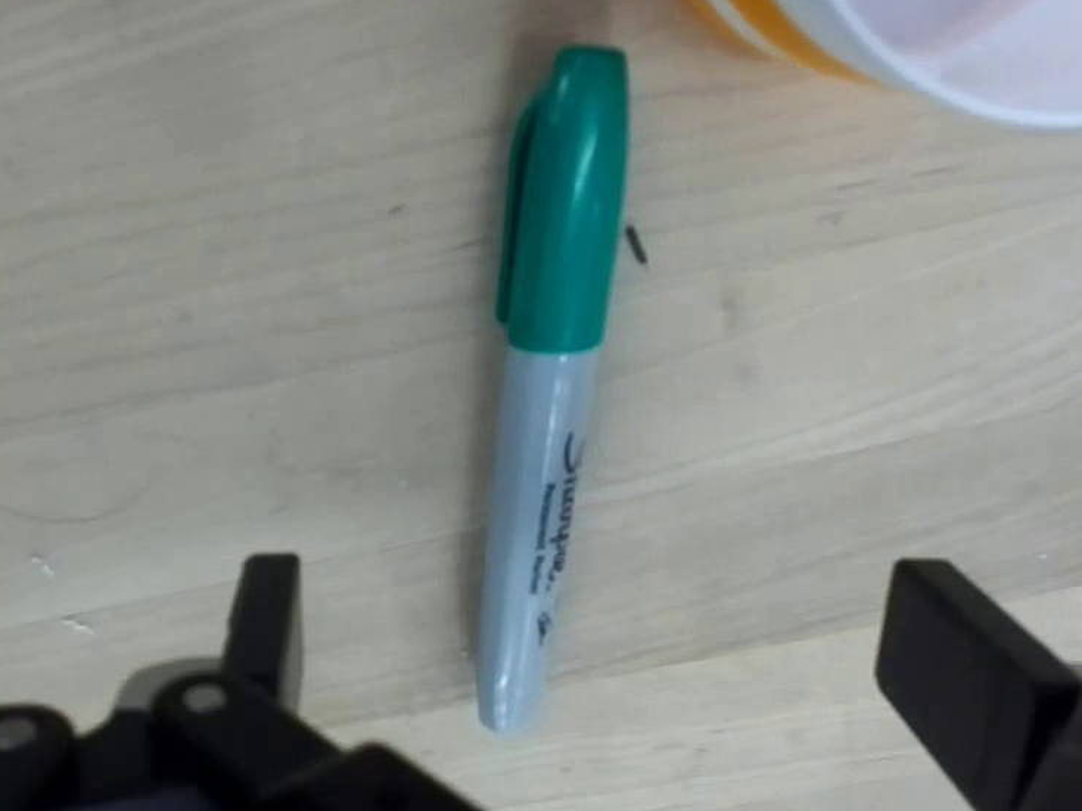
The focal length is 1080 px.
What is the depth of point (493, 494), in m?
0.213
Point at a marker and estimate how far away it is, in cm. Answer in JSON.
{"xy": [572, 124], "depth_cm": 18.2}
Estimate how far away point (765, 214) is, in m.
0.203
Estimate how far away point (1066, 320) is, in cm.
21.0
